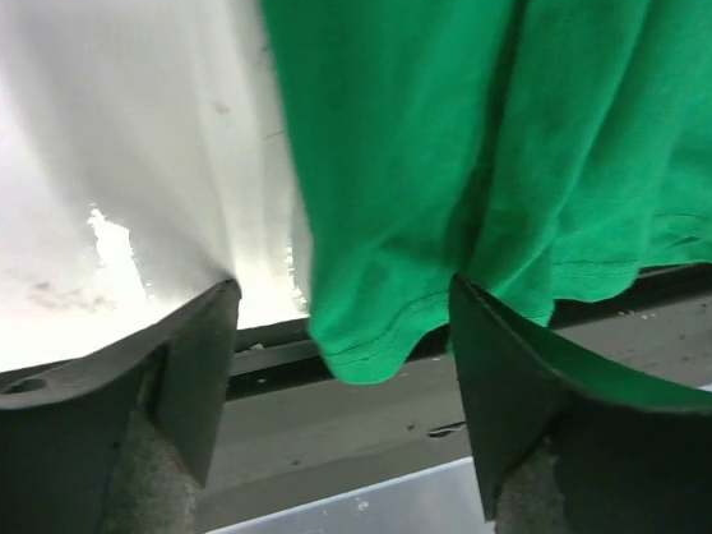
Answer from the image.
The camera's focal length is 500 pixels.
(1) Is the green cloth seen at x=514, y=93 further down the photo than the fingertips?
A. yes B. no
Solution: B
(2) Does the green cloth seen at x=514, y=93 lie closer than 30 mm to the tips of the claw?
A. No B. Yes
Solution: A
